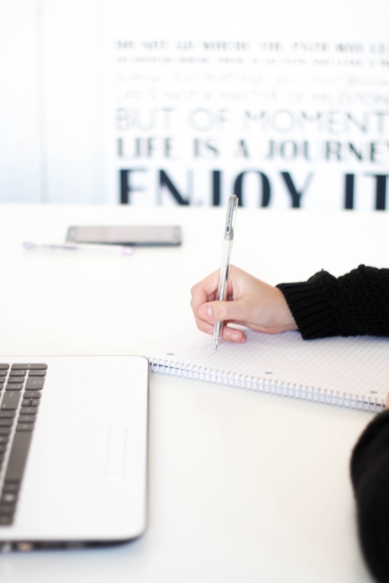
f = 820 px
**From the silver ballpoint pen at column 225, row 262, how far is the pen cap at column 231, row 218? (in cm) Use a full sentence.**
The distance separating the silver ballpoint pen at column 225, row 262 and the pen cap at column 231, row 218 is roughly 4 cm.

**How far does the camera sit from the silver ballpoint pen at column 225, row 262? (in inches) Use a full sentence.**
In camera coordinates, the silver ballpoint pen at column 225, row 262 has a depth of 28 in.

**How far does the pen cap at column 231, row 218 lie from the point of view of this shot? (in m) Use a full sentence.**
From where the picture was taken, the pen cap at column 231, row 218 is about 0.71 m away.

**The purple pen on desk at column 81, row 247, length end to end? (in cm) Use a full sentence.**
The object referred to as the purple pen on desk at column 81, row 247 is roughly 14 cm long.

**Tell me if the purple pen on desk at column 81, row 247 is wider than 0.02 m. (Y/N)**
N

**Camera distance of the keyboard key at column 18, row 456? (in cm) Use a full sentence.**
The keyboard key at column 18, row 456 has a depth from the camera of 54 cm.

